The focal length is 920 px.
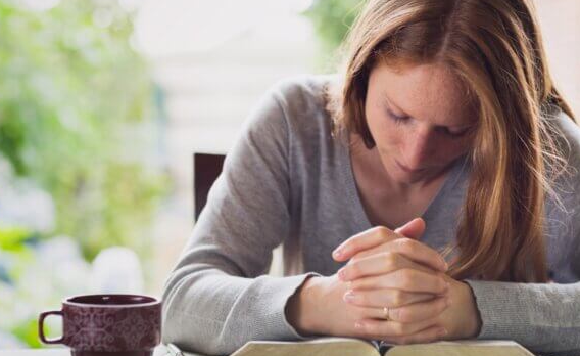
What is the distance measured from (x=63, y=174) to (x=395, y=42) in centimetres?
300

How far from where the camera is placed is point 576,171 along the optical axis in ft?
4.87

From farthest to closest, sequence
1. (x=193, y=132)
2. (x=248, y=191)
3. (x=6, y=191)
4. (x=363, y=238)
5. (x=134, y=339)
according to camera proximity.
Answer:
(x=193, y=132) → (x=6, y=191) → (x=248, y=191) → (x=363, y=238) → (x=134, y=339)

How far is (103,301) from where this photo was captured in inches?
42.0

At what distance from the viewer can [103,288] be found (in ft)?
10.4

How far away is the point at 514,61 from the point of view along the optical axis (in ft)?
4.30

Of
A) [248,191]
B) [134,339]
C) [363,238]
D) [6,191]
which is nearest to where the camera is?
[134,339]

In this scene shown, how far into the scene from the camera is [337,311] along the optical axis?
1172 mm

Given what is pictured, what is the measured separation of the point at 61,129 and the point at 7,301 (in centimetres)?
98

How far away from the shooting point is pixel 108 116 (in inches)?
171

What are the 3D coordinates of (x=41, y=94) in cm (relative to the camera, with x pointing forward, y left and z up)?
(394, 106, 36)

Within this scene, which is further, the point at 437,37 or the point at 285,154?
the point at 285,154

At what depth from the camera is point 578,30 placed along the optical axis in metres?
4.32

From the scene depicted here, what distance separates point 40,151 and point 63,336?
3143mm

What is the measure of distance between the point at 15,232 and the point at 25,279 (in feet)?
0.61

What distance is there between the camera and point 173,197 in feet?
14.8

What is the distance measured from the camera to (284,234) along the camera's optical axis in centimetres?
157

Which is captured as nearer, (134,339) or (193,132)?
(134,339)

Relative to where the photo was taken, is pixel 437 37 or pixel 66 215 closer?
pixel 437 37

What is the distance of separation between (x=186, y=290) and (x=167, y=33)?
318 cm

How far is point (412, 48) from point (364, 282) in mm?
355

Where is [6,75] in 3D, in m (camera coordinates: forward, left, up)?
(3.91, 1.20, 0.43)

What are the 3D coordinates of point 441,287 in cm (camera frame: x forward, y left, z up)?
(117, -19, -14)
